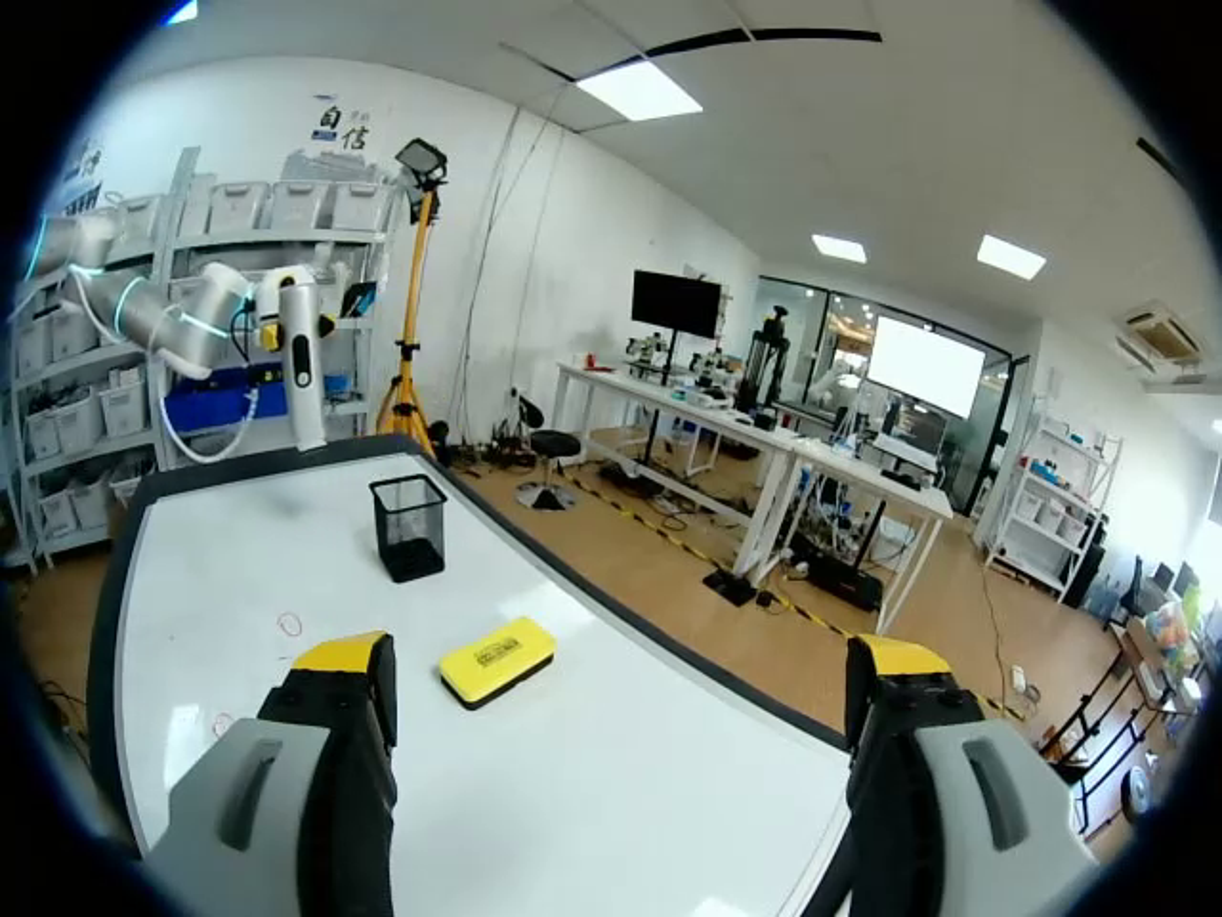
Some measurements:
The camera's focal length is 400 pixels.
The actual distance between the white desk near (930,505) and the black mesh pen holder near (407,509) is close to 68.1 inches.
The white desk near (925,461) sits 60.0 inches from the camera.
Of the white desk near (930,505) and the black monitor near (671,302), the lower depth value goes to the white desk.
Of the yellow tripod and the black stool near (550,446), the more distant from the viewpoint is the black stool.
